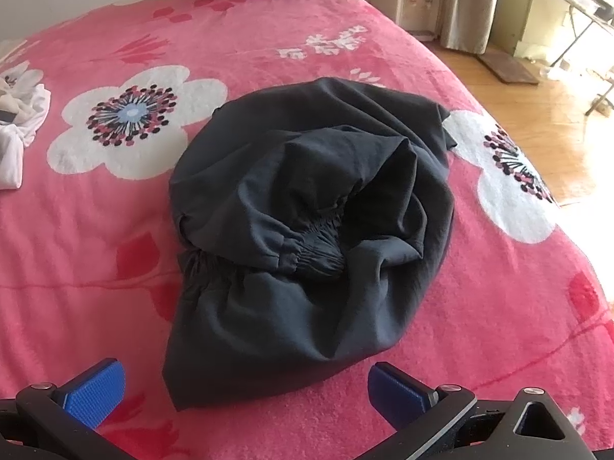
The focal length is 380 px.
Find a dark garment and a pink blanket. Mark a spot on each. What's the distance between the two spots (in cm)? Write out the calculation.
Dark garment: at (314, 204), depth ≈ 28.3 cm
Pink blanket: at (70, 273), depth ≈ 33.0 cm
Difference in the image plane ≈ 22.6 cm
Depth difference = 33.0 - 28.3 = 4.7 cm
Straight-line distance = √(difference in the image plane² + depth difference²) = √(22.6² + 4.7²) = 23.1 cm
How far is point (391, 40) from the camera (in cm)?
50.0
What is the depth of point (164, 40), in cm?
55.8
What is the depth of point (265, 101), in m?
0.39
